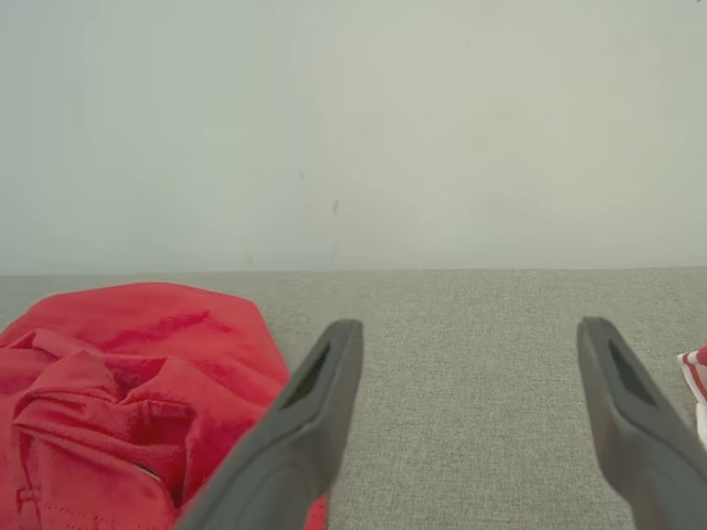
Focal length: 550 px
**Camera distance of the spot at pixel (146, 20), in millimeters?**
584

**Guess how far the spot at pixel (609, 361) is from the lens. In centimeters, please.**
8.7

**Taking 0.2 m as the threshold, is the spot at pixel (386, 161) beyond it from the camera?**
yes

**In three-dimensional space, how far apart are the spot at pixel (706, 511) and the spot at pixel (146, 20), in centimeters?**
63.6

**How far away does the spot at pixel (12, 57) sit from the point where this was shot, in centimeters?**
64.3

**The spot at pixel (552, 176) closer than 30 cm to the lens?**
no

